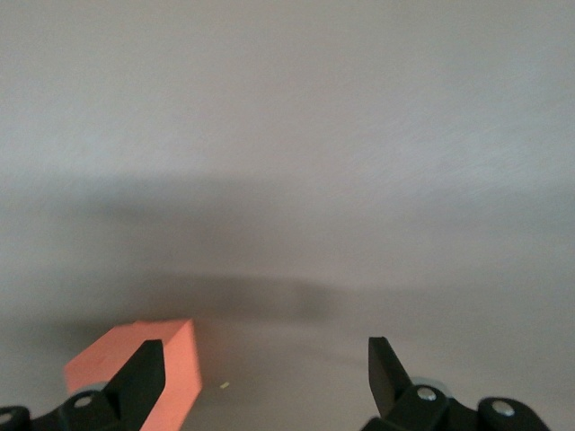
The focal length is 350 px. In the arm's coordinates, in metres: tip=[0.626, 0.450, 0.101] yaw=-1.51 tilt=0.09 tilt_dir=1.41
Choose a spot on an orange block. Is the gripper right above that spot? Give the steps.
Orange block: at (111, 363)
Spot straight below the gripper: (285, 283)
Gap right in the image ≈ -0.107 m
Gap up in the image ≈ -0.038 m
Image right, in the arm's axes = (cos(yaw), sin(yaw)) = (cos(-1.51), sin(-1.51)) = (0.061, -0.998)
Image up, in the arm's axes = (-sin(yaw), cos(yaw)) = (0.998, 0.061)
Move = gap right × image right + gap up × image up = -0.107 × (0.061, -0.998) + (-0.038) × (0.998, 0.061) = (-0.044, 0.104) m
Target = tip + move = (0.626, 0.450) + (-0.044, 0.104) = (0.582, 0.554) m
Length of the move = √((-0.044)² + 0.104²) = 0.113 m
Lined up (within 0.02 m)? 0.113 ≥ 0.02, so no
